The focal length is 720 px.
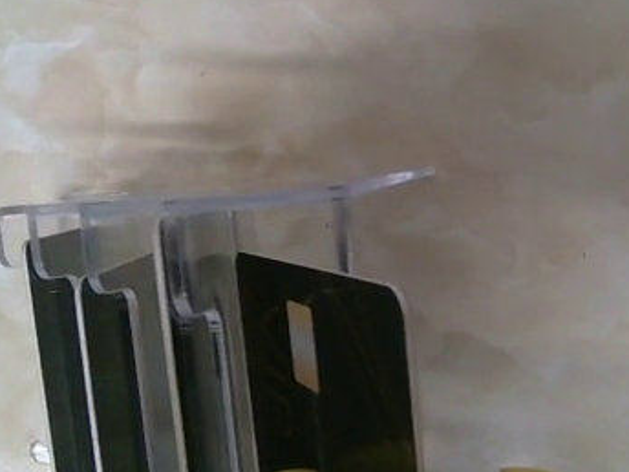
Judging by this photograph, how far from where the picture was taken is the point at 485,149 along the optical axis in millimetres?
169

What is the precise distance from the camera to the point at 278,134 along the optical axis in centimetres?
18.2

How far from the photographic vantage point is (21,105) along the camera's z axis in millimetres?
199

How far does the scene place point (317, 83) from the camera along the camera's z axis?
0.178 m

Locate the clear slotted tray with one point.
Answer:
(214,202)

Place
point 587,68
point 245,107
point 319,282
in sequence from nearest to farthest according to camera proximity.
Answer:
point 319,282
point 587,68
point 245,107

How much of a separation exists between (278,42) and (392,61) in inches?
1.13

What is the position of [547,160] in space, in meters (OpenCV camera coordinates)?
(0.055, -0.018, 0.165)

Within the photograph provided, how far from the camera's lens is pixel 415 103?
172 mm

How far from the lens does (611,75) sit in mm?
159

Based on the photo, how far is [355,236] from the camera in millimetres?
179

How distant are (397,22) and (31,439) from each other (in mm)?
151

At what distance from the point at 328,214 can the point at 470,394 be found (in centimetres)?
5.7

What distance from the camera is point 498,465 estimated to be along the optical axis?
17.6 centimetres

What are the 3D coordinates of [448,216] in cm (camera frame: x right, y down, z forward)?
(3.3, -0.5, 17.3)

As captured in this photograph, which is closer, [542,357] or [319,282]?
[319,282]

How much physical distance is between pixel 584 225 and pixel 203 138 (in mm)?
97

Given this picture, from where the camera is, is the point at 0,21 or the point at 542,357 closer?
the point at 542,357
